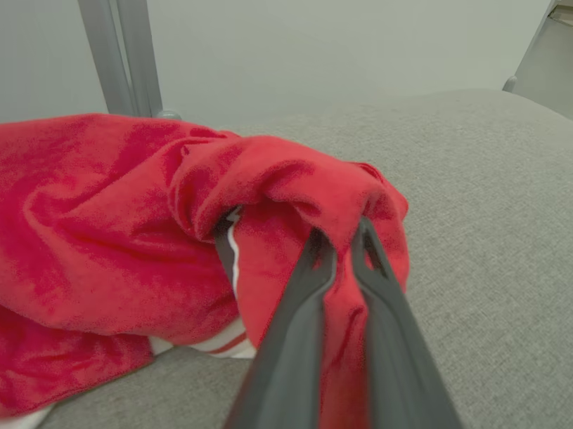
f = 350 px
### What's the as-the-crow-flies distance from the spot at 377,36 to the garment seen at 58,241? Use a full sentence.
Taking depth into account, the spot at 377,36 and the garment seen at 58,241 are 679mm apart.

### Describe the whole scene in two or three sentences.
A bunched-up red fabric item with some white trim lies on a grey textured surface. Dark gripper fingers reach in from the bottom of the view and meet a fold of the fabric. A pale, plain panel stands behind the surface.

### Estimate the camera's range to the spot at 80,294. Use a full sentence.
From the viewpoint of this photo, the spot at 80,294 is 122mm away.

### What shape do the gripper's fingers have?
They are long and narrow, tapering toward their tips.

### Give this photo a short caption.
Gripper handling crumpled red fabric

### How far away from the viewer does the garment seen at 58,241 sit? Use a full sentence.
In camera coordinates, the garment seen at 58,241 has a depth of 127mm.

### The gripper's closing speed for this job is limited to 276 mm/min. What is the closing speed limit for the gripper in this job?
The closing speed limit is 276 mm/min.

